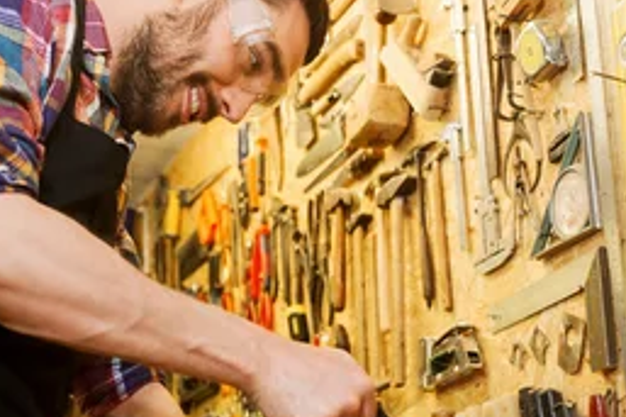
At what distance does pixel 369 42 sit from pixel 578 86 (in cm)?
109

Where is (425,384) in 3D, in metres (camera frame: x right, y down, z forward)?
(0.28, 0.45, 3.42)

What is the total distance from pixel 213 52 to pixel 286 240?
234 cm

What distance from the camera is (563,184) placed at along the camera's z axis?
2.92 meters

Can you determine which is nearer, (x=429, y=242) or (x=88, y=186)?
(x=88, y=186)

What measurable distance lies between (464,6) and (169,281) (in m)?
2.58

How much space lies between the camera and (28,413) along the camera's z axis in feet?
5.31

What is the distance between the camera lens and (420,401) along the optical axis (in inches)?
138

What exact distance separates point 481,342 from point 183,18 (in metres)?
1.49

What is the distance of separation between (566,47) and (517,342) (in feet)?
2.21

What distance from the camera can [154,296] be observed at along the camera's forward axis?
1542mm

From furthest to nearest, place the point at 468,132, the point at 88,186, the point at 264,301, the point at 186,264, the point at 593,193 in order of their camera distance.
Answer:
the point at 186,264 → the point at 264,301 → the point at 468,132 → the point at 593,193 → the point at 88,186

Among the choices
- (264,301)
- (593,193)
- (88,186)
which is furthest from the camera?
(264,301)

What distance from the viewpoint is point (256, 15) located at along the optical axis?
7.06 ft

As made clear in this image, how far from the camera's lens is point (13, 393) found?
1601mm

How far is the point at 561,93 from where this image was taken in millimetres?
3011

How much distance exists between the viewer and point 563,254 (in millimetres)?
2960

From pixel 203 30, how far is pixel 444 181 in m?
1.51

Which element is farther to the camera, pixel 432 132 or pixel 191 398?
pixel 191 398

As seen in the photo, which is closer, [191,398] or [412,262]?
[412,262]

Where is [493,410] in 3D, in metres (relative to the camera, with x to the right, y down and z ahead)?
(0.40, 0.46, 3.03)

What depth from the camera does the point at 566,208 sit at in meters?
2.90

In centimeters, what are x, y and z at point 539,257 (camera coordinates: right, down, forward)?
(50, 11, 301)
